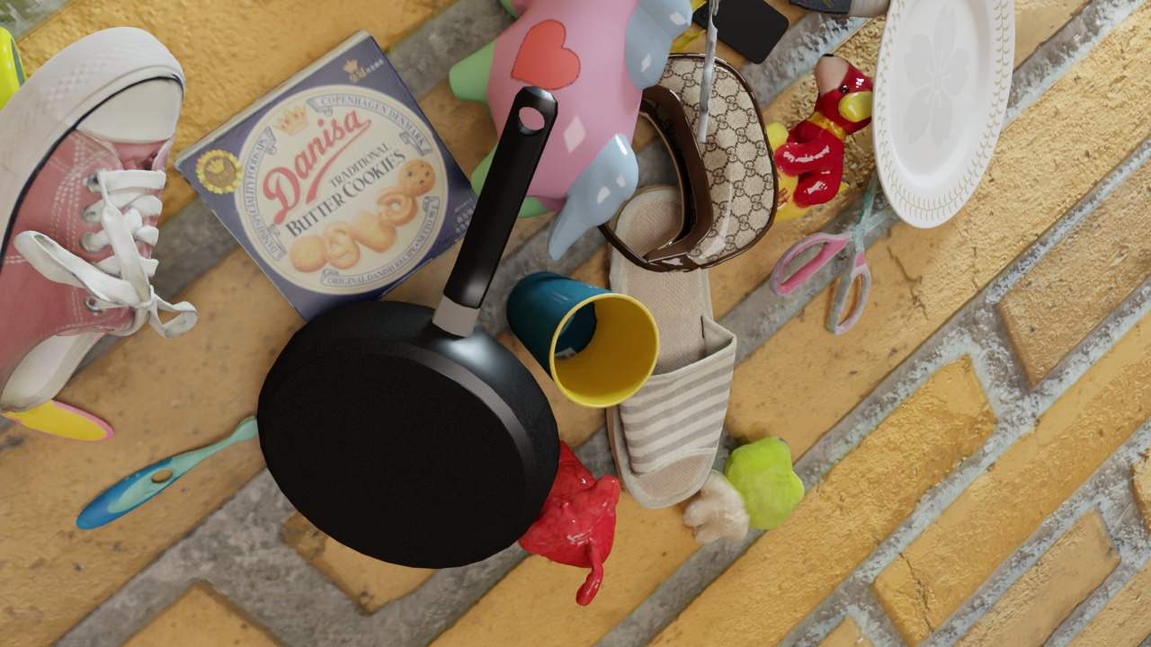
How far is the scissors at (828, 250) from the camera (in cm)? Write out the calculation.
Edges: (875, 171), (788, 294)
Real span parallel to the image plane ≈ 13.1 cm
Span in pixels = √((875 − 788)² + (294 − 171)²) = 151 px
Focal length ≈ 830 px
Distance from the camera = focal length × real span ÷ span in pixels = 830 × 13.1 ÷ 151 = 72.0 cm
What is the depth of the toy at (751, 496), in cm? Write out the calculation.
Edges: (683, 521), (799, 477)
Real span parallel to the image plane ≈ 11.2 cm
Span in pixels = √((799 − 683)² + (521 − 477)²) = 124 px
Distance from the camera = focal length × real span ÷ span in pixels = 830 × 11.2 ÷ 124 = 75.0 cm
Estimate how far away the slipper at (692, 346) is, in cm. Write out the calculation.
Edges: (673, 187), (669, 506)
Real span parallel to the image plane ≈ 25.8 cm
Span in pixels = √((673 − 669)² + (506 − 187)²) = 319 px
Distance from the camera = focal length × real span ÷ span in pixels = 830 × 25.8 ÷ 319 = 67.1 cm
